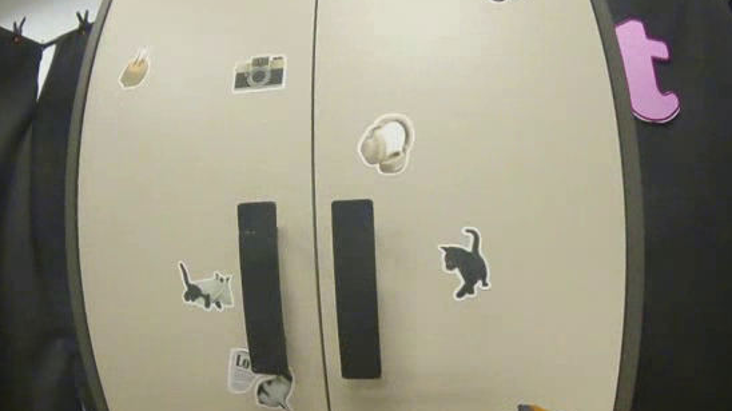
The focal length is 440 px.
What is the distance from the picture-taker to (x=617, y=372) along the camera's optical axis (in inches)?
12.11

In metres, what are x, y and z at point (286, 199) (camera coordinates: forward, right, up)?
(0.358, -0.068, 0.006)

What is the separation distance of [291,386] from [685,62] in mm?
1103

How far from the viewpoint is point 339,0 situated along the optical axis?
0.369 m

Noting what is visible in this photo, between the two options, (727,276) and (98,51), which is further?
(727,276)

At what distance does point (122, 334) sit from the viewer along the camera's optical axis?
373 millimetres

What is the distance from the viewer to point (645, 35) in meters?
0.782

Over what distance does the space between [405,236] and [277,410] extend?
0.723 feet

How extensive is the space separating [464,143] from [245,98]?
0.201 meters

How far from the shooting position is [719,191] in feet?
2.406

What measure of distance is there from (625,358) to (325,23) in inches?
17.49

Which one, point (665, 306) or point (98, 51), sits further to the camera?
point (665, 306)

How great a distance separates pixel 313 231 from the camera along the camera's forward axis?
0.353 metres

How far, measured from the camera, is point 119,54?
39.7 cm

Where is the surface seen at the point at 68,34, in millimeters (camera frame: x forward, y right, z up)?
(942, -884, 602)

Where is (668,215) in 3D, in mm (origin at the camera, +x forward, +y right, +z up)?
(757, 652, -7)

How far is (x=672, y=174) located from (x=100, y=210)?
102.0 centimetres

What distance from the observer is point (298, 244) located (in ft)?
1.163

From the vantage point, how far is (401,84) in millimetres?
353

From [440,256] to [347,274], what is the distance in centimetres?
7.9
